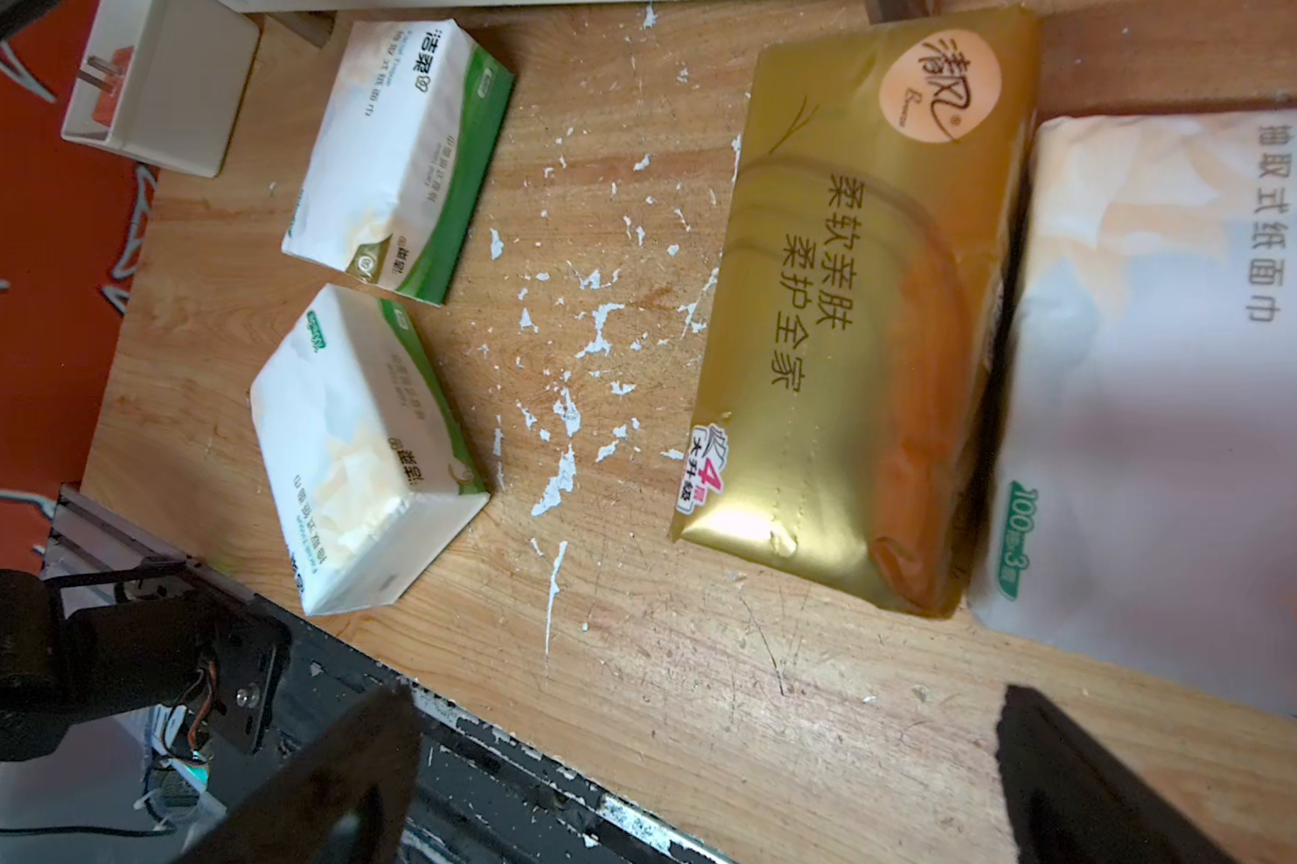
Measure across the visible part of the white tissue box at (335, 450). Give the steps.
Real span ≈ 9.9 cm
Edge pixels: (266, 469), (455, 418)
Apparent span = sqrt((455 - 266)^2 + (469 - 418)^2) = 196 px
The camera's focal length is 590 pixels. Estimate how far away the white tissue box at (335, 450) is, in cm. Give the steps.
Depth = focal length * real span / apparent span = 590 * 9.9 / 196 = 29.8 cm
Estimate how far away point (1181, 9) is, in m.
0.203
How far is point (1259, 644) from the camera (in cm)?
12.7
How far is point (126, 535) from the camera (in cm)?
48.7
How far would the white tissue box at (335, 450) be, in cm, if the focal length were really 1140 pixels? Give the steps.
Depth = focal length * real span / apparent span = 1140 * 9.9 / 196 = 57.6 cm
